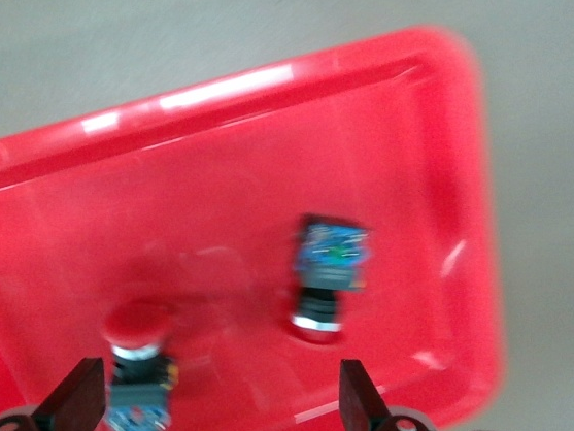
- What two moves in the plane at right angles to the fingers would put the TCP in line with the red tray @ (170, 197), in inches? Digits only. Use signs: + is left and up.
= [+1.4, +2.6]
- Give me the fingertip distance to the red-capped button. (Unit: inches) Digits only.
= 3.4
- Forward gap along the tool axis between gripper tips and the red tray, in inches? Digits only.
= 3.0
